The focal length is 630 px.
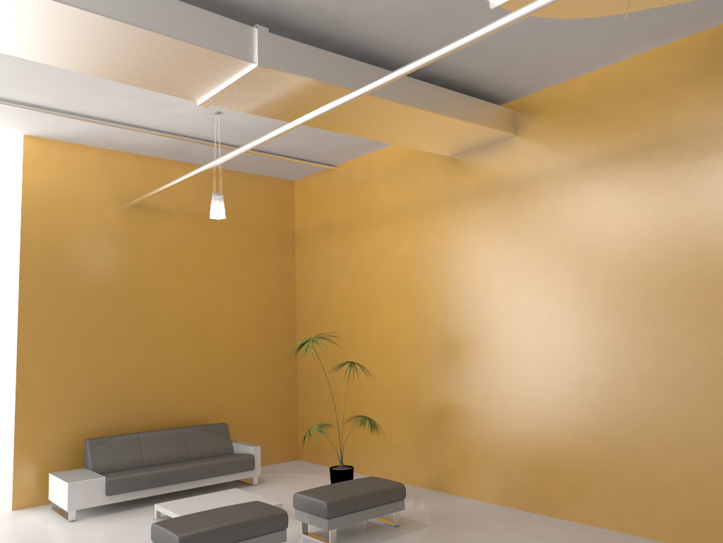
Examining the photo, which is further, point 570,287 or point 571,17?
point 570,287

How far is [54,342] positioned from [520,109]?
20.5 ft

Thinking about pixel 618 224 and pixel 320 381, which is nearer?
pixel 618 224

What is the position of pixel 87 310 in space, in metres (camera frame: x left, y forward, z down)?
(3.52, 8.05, 0.49)

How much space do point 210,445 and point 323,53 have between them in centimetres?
552

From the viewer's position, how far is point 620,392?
5.96 metres

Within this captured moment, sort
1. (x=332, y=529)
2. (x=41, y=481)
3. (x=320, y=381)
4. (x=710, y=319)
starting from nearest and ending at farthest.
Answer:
(x=710, y=319), (x=332, y=529), (x=41, y=481), (x=320, y=381)

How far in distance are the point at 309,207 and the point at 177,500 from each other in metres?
4.84

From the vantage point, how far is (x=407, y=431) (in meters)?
8.09

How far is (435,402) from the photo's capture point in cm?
774

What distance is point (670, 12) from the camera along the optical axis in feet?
17.1

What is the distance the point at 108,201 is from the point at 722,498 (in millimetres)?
7661

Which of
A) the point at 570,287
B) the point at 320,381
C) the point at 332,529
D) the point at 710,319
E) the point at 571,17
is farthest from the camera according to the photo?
the point at 320,381

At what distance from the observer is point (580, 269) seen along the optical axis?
250 inches

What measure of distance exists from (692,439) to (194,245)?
22.0 ft

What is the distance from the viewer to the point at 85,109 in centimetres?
700

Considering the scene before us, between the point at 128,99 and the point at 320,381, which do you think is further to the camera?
the point at 320,381

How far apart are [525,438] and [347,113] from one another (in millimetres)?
3879

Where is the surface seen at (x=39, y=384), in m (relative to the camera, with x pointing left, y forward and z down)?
(3.91, 7.60, 1.37)

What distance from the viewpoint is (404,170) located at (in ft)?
27.5

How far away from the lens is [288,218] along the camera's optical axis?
402 inches

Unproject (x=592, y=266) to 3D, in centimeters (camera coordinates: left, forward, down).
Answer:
(-230, 624, -5)

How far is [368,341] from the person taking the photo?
877 centimetres
